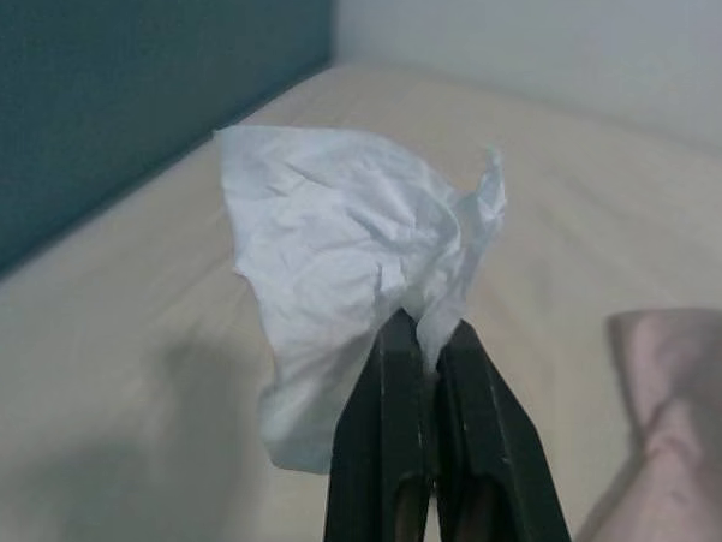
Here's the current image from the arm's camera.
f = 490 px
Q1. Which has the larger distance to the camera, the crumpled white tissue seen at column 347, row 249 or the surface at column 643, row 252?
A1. surface at column 643, row 252

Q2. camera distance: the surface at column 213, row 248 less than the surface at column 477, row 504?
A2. No

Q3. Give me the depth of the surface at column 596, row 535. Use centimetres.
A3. 26.6

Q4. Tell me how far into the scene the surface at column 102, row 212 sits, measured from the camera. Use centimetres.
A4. 42.0

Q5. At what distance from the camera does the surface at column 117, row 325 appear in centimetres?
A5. 33.6

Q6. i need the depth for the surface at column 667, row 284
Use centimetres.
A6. 47.0

